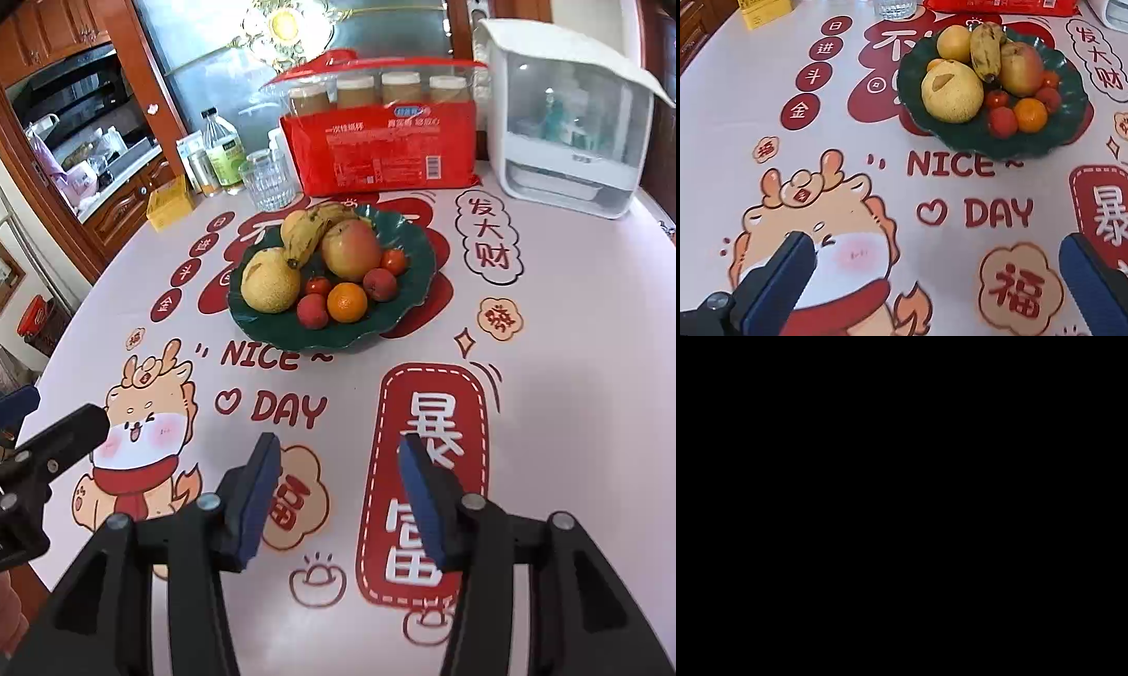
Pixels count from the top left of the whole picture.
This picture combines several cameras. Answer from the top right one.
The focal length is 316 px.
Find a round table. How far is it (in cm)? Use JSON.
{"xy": [730, 110], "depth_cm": 38.4}
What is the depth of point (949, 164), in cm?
33.2
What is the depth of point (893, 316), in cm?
24.1
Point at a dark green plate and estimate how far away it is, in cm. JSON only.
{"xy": [1069, 120], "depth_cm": 34.3}
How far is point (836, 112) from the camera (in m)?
0.38
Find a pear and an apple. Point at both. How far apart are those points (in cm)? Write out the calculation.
Pear: at (952, 92), depth ≈ 31.6 cm
Apple: at (1021, 66), depth ≈ 34.0 cm
Offset across the image ≈ 8.9 cm
Depth offset = 34.0 - 31.6 = 2.4 cm
Total distance = √(offset across the image² + depth offset²) = √(8.9² + 2.4²) = 9.2 cm
